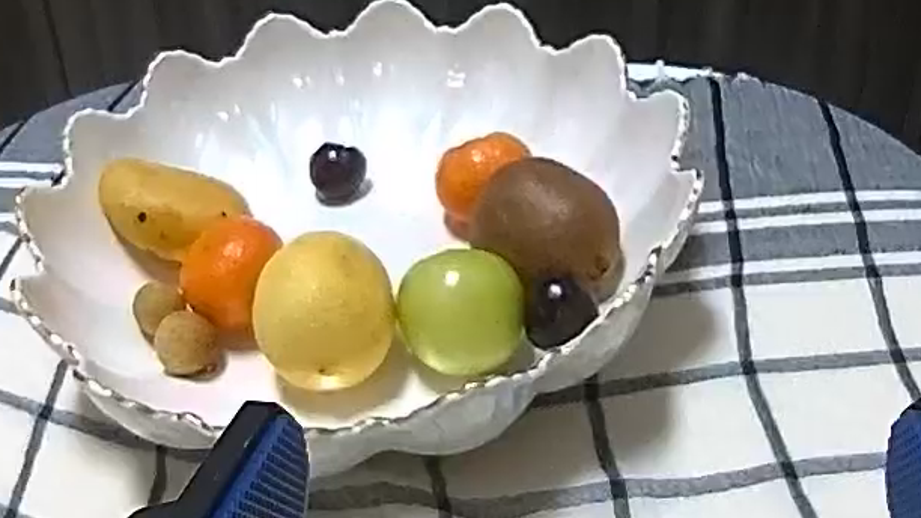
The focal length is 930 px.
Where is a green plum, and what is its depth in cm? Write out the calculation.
Location: (462, 310)
Edge pixels: (397, 321), (524, 310)
Span in pixels = √((524 − 397)² + (321 − 310)²) = 127 px
Actual span ≈ 4.7 cm
Depth = focal length × actual span ÷ span in pixels = 930 × 4.7 ÷ 127 = 34.4 cm
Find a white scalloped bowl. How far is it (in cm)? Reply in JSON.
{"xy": [402, 74], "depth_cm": 47.2}
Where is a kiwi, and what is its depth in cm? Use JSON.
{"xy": [548, 217], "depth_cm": 35.2}
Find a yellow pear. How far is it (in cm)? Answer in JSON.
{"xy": [322, 310], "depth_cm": 31.1}
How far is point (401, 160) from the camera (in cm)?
46.3
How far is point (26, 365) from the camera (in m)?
0.343
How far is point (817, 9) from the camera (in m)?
0.949
